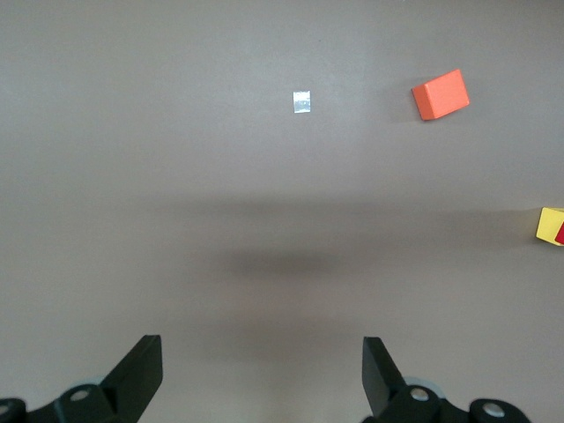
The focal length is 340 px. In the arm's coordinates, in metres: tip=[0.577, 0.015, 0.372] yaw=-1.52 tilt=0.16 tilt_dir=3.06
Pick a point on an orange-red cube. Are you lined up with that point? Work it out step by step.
Orange-red cube: pixel (441, 96)
Spot straight below the gripper: (283, 195)
Gap right in the image ≈ 0.217 m
Gap up in the image ≈ 0.140 m
Image right, in the arm's axes = (cos(yaw), sin(yaw)) = (cos(-1.52), sin(-1.52)) = (0.051, -0.999)
Image up, in the arm's axes = (-sin(yaw), cos(yaw)) = (0.999, 0.051)
Move = gap right × image right + gap up × image up = 0.217 × (0.051, -0.999) + 0.140 × (0.999, 0.051) = (0.151, -0.210) m
New position = tip + move = (0.577, 0.015) + (0.151, -0.210) = (0.728, -0.195) m
Length of the move = √(0.151² + (-0.210)²) = 0.259 m
Lined up (within 0.02 m)? 0.259 ≥ 0.02, so no
